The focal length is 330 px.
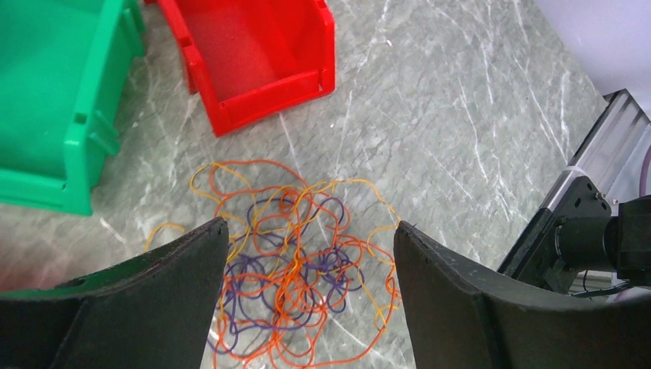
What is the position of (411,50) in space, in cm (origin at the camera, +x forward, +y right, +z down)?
(39.1, 10.3, -16.1)

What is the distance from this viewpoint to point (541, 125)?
1.462 ft

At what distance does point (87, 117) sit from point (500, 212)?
41.5 cm

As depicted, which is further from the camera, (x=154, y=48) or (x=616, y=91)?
(x=616, y=91)

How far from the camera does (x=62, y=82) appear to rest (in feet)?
0.87

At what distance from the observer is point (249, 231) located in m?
0.30

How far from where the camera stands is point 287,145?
322mm

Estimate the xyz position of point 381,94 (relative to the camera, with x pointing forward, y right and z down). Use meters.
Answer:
(0.367, 0.063, -0.101)

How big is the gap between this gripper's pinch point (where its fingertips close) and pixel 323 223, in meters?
0.17

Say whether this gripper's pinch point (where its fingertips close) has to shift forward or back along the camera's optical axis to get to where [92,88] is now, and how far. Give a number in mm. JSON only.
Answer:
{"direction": "forward", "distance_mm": 53}

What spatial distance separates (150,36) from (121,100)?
65 mm

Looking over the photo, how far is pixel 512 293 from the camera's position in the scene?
70mm

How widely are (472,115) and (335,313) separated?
285mm

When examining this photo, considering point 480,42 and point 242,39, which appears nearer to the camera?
point 242,39

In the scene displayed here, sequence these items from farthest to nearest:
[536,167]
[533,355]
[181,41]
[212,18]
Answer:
[536,167] → [212,18] → [181,41] → [533,355]

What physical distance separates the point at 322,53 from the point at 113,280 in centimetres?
25.5

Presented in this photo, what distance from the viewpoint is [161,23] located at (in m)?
0.30

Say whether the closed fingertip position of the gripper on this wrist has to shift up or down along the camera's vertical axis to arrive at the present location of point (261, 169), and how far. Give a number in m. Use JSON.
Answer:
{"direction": "up", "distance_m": 0.033}

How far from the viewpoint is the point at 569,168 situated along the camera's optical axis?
1.478 ft

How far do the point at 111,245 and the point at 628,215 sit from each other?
0.48m

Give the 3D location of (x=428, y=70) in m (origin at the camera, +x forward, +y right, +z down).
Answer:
(0.395, 0.124, -0.139)

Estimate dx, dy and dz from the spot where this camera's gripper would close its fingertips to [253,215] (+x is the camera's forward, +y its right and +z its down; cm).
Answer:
(15.2, -5.8, 0.9)

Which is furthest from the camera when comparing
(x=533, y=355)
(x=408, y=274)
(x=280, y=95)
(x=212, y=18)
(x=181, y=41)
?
(x=212, y=18)

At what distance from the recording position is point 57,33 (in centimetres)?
26.8

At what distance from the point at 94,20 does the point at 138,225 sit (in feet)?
0.58

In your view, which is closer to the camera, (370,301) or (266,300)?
(266,300)

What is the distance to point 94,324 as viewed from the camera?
0.06m
